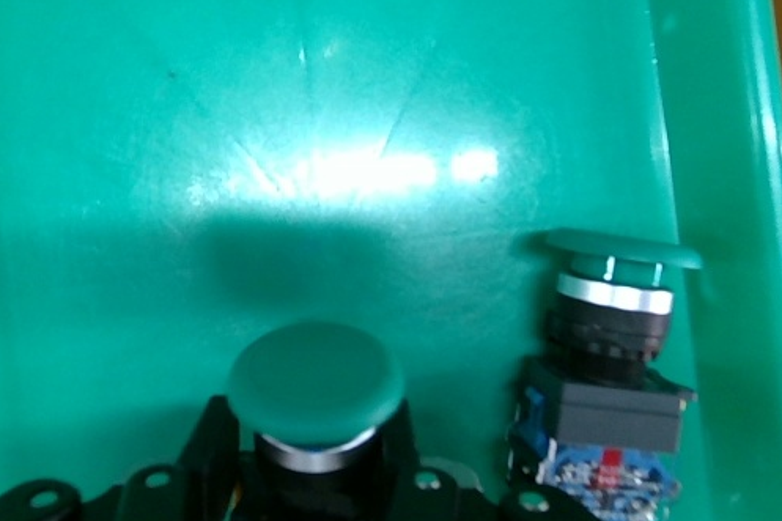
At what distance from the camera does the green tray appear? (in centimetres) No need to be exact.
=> about 18 cm
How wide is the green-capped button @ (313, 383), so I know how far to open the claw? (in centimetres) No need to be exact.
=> about 4 cm
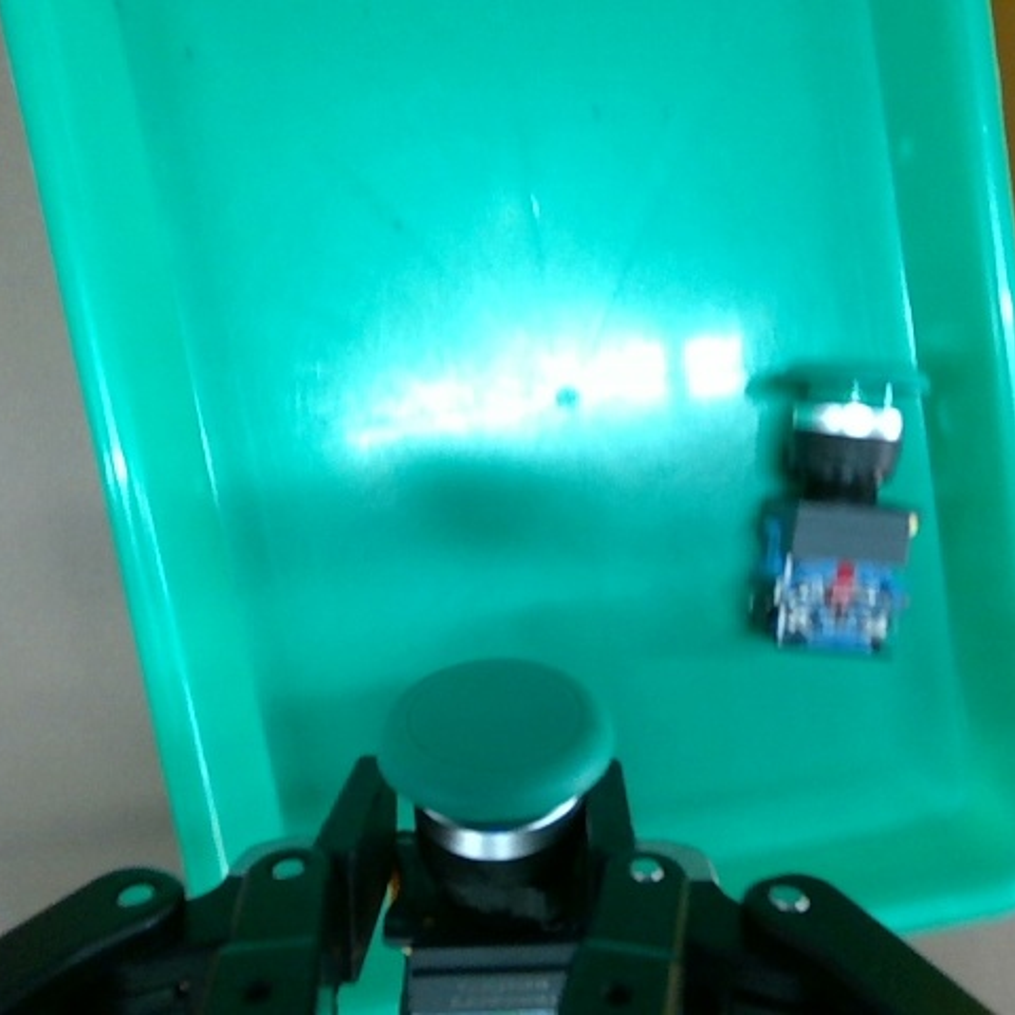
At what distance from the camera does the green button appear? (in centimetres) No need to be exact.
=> about 13 cm
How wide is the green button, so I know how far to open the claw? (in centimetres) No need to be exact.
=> about 4 cm
